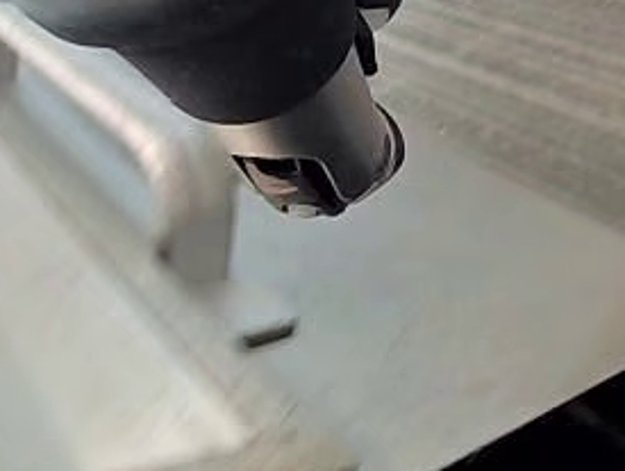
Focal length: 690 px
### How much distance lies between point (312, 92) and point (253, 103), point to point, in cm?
0.7 centimeters

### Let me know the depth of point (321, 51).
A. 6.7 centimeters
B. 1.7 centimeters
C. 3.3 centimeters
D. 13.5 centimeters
A.

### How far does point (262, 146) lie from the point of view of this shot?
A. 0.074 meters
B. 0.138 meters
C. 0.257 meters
A.

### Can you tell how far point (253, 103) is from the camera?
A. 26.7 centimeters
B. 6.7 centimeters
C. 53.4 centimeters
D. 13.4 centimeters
B.

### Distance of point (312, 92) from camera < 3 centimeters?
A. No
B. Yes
A.

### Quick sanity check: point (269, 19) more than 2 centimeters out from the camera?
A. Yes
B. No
A.

